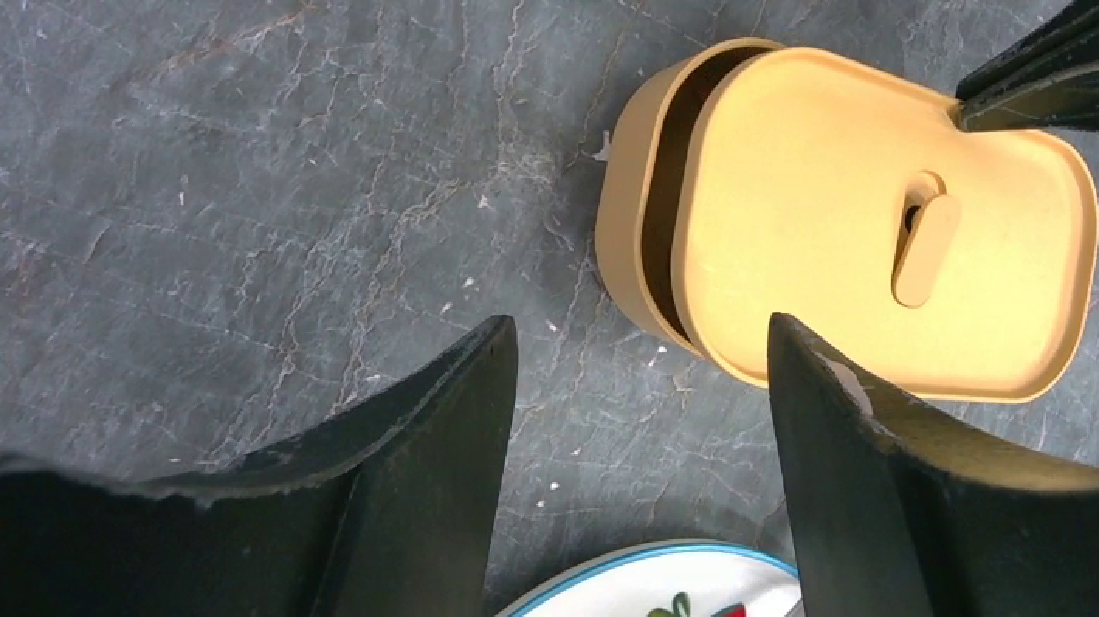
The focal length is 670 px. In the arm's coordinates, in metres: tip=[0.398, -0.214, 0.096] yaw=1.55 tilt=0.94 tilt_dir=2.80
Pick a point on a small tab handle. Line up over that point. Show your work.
Small tab handle: at (927, 251)
Spot straight below the gripper: (543, 299)
Gap right in the image ≈ 0.118 m
Gap up in the image ≈ 0.015 m
Image right, in the arm's axes = (cos(yaw), sin(yaw)) = (cos(1.55), sin(1.55)) = (0.021, 1.000)
Image up, in the arm's axes = (-sin(yaw), cos(yaw)) = (-1.000, 0.021)
Move = gap right × image right + gap up × image up = 0.118 × (0.021, 1.000) + 0.015 × (-1.000, 0.021) = (-0.013, 0.118) m
New position = tip + move = (0.398, -0.214) + (-0.013, 0.118) = (0.385, -0.096) m
Length of the move = √((-0.013)² + 0.118²) = 0.119 m
Lined up to begin with (within 0.02 m)? 0.119 ≥ 0.02, so no
